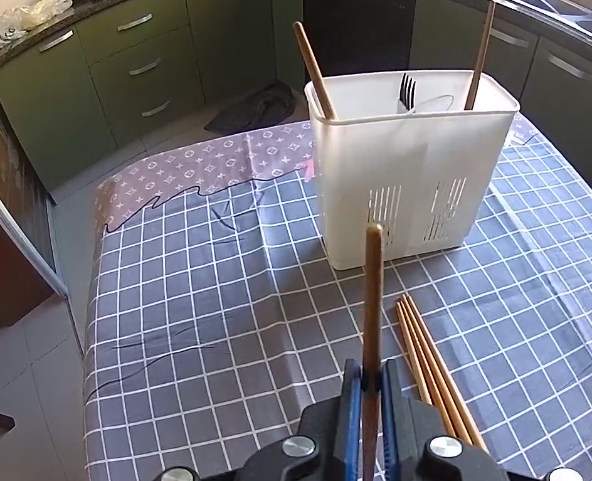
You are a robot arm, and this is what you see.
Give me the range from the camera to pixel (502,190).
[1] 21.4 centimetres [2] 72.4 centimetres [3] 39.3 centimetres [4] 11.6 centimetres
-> 3
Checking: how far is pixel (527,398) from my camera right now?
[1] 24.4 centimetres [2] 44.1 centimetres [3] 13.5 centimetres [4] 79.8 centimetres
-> 1
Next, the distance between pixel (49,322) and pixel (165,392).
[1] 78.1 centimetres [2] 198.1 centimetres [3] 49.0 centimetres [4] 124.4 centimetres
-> 4
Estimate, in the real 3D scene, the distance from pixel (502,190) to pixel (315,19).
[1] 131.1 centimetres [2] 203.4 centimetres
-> 1
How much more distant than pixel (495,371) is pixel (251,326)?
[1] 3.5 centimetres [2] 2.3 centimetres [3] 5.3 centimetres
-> 3
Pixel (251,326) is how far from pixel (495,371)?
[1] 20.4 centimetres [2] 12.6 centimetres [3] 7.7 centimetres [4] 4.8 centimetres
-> 1
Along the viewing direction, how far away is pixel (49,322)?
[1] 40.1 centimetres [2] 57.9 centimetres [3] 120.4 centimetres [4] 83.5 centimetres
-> 3
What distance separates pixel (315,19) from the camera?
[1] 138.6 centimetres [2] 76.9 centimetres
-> 1
